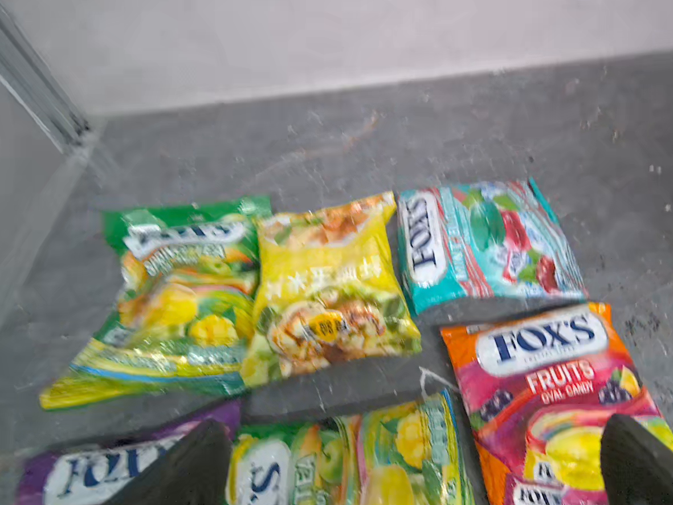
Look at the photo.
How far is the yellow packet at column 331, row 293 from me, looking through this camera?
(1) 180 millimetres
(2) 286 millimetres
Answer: (2)
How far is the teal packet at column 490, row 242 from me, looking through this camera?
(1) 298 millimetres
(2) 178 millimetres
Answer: (1)
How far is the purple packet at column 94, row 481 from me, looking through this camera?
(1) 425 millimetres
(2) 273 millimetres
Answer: (2)
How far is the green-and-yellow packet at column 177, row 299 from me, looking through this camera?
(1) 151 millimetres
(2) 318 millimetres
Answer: (2)
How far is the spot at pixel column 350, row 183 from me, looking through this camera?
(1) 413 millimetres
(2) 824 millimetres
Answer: (1)
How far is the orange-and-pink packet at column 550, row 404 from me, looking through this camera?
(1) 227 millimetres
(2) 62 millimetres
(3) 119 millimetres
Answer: (1)
